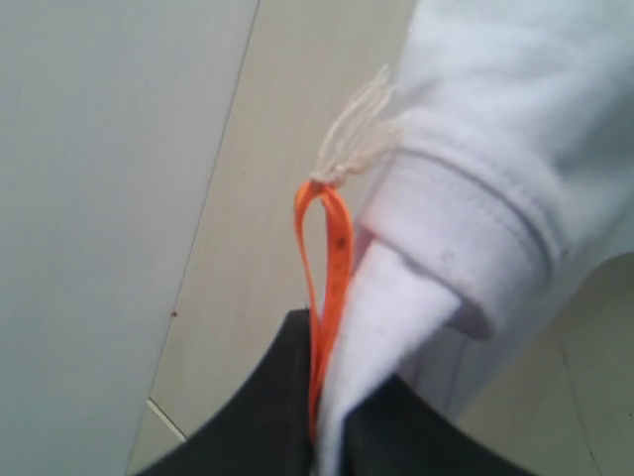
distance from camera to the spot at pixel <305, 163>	18.6 in
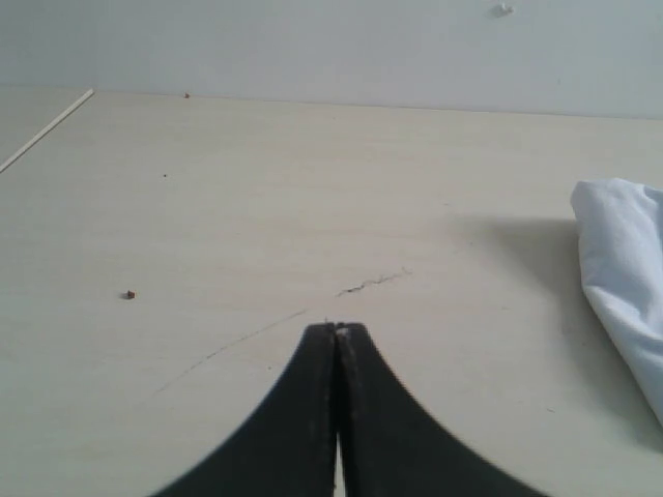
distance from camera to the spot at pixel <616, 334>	13.2 in
